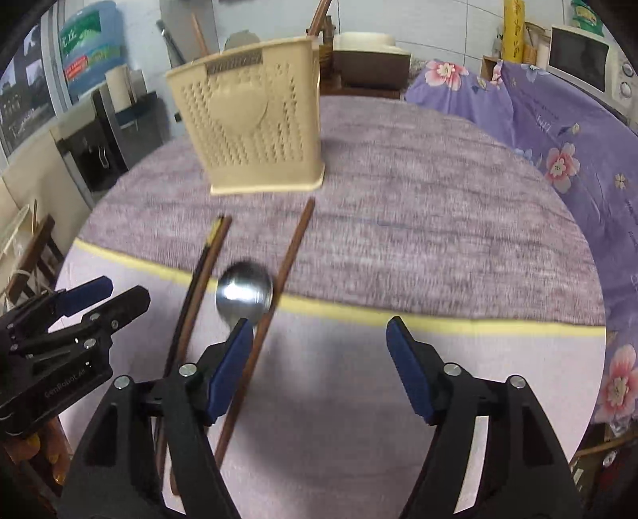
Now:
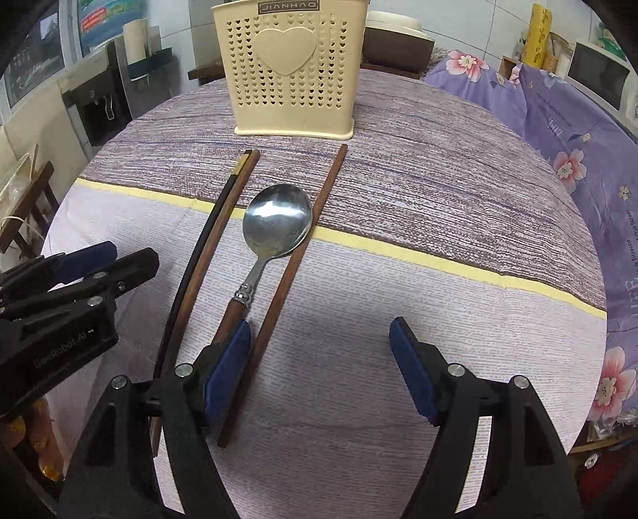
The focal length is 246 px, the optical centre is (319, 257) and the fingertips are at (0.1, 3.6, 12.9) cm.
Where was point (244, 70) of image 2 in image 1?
[207, 132]
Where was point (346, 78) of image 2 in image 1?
[304, 129]
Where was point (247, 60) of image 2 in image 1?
[207, 122]
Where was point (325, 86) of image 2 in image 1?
[285, 139]
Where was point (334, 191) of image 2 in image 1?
[299, 254]
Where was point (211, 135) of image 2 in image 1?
[190, 196]
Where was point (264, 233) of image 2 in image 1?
[231, 311]
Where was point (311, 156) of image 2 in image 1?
[280, 216]
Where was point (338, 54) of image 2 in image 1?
[291, 106]
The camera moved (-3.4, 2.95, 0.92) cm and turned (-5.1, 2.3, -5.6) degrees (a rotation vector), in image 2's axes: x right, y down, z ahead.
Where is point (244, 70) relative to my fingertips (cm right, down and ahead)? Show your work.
Match in image 1: (207, 132)
Lens distortion: significant, but it mostly cancels in the depth
Corrected for the turn = (207, 132) rotated by (5.1, -2.3, 5.6) degrees = (203, 88)
Parallax in x = 203 - 244 = -41 px
Pixels from centre = 203 - 319 = -116 px
Depth = (focal length * move right - pixels from centre * move ahead) / parallax = (246 * (-3.4) - (-116) * 0.92) / (-41) = (-836.4 - (-106.72)) / (-41) = -729.68 / (-41) = 17.8 cm
Right of the camera ~ -7.2 cm
Down from the camera ~ -18.1 cm
Offset = (right, down, depth) - fingertips = (-7.2, -18.1, 17.8) - (0.1, 3.6, 12.9) = (-7.3, -21.7, 4.9) cm
Between the fingers? no
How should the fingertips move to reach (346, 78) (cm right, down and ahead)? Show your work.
Match in image 1: (304, 129)
Lens distortion: too large to triangulate
Depth by eye ~ 17.9 cm
Right of the camera ~ 2.5 cm
Down from the camera ~ -16.2 cm
Offset = (right, down, depth) - fingertips = (2.5, -16.2, 17.9) - (0.1, 3.6, 12.9) = (2.4, -19.8, 5.0) cm
Between the fingers? no
